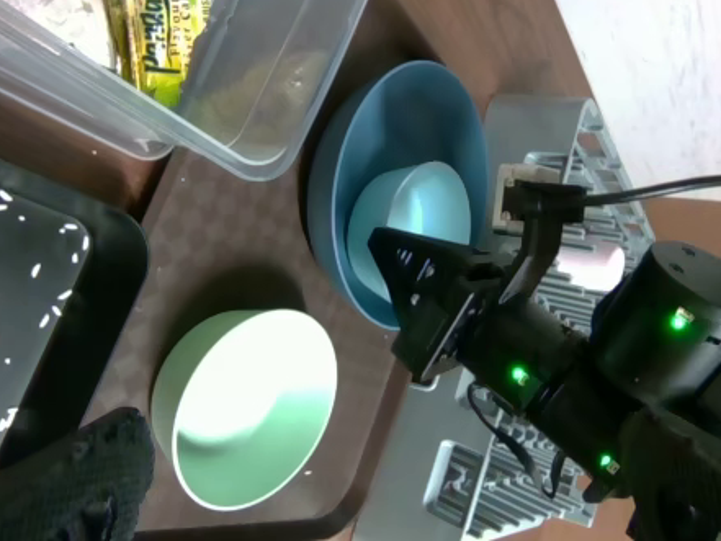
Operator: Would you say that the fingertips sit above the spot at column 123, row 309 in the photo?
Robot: no
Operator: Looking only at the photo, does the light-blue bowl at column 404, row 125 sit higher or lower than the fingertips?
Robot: higher
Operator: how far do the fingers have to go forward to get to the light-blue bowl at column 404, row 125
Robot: 0.364 metres
